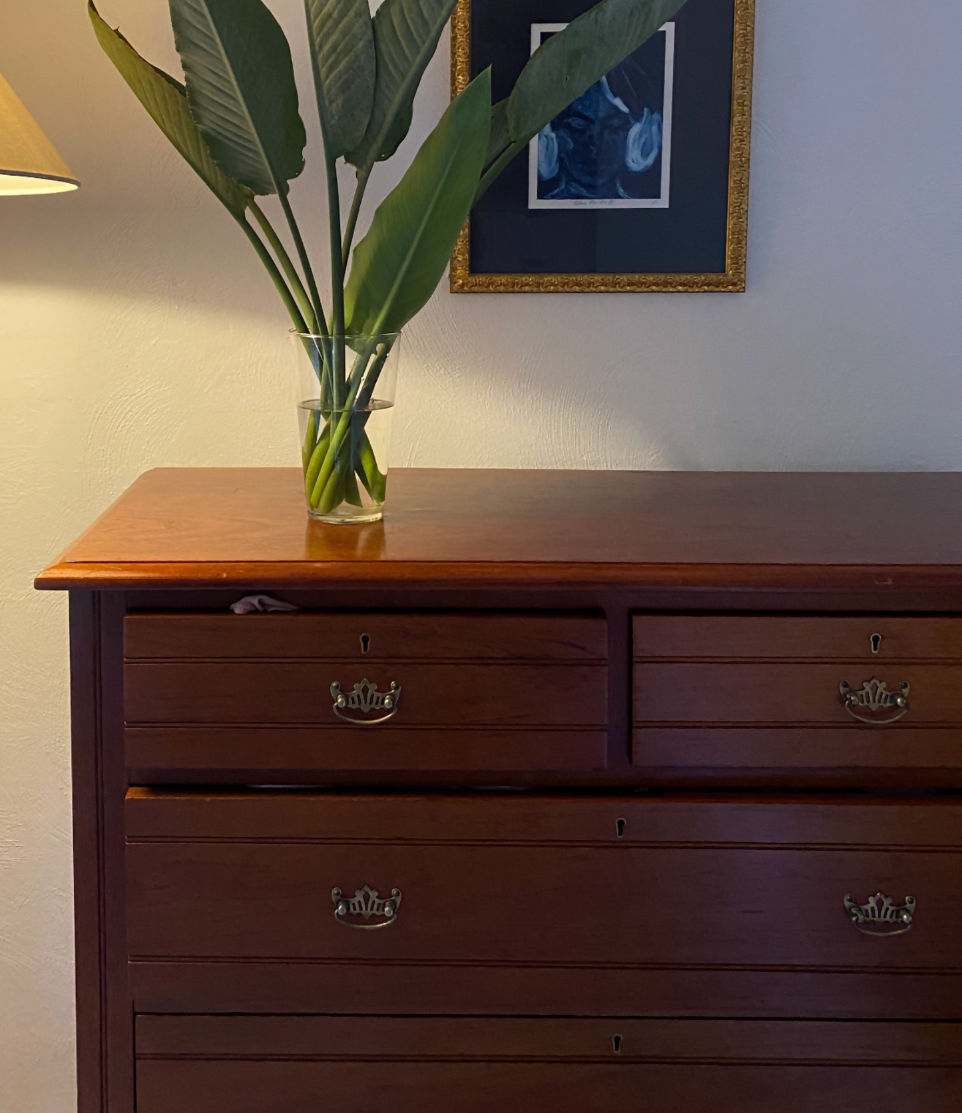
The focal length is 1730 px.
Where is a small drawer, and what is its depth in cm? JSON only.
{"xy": [364, 692], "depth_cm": 169.7}
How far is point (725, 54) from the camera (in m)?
2.089
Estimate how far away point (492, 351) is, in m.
2.185
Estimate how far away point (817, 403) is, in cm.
219.6
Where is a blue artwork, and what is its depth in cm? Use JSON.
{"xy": [610, 135], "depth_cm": 211.1}
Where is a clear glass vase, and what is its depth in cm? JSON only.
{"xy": [346, 422], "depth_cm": 180.2}
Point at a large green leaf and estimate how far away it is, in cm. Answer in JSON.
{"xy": [420, 220], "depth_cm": 167.2}
